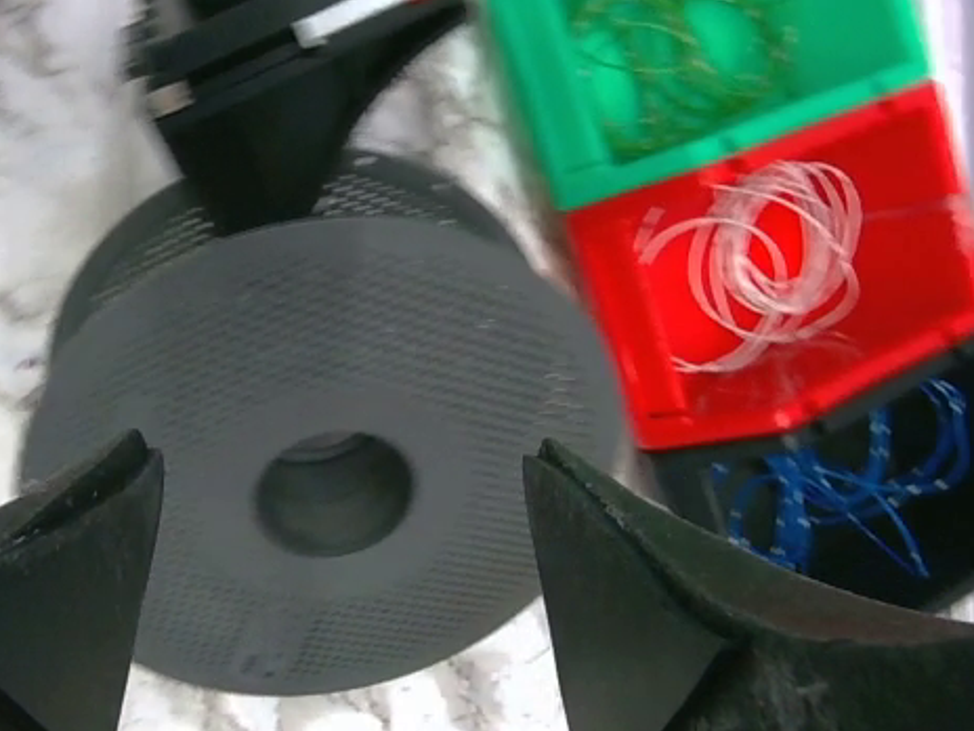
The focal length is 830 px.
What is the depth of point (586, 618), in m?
0.107
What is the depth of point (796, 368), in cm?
40.0
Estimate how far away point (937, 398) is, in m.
0.421
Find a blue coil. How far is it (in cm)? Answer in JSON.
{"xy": [819, 492], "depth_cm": 44.7}
